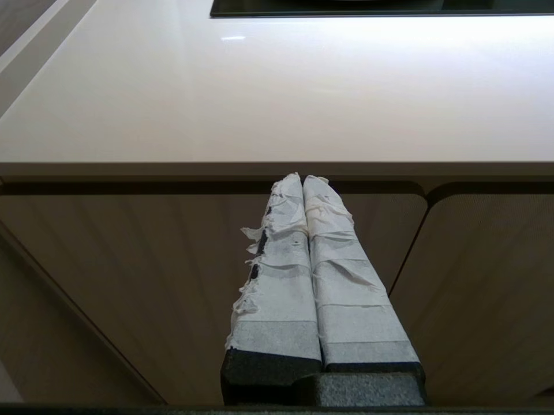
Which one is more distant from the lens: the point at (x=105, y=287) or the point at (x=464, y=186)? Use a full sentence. Between the point at (x=105, y=287) and the point at (x=464, y=186), the greater distance from the camera belongs to the point at (x=105, y=287).
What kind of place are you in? You are in what looks like a kitchen, facing a pale countertop with cabinets below it.
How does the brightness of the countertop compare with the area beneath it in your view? The countertop is brightly lit, while the area beneath it is much darker and in shadow.
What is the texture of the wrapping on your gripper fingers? Wrinkled, with frayed, torn edges
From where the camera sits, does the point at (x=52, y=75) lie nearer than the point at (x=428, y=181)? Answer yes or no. No.
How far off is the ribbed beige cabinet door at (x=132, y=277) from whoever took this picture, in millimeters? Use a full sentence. Along the camera's viewing axis, the ribbed beige cabinet door at (x=132, y=277) is 282 mm out.
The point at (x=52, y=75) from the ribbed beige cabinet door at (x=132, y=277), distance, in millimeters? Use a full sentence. The Euclidean distance from the point at (x=52, y=75) to the ribbed beige cabinet door at (x=132, y=277) measures 155 mm.
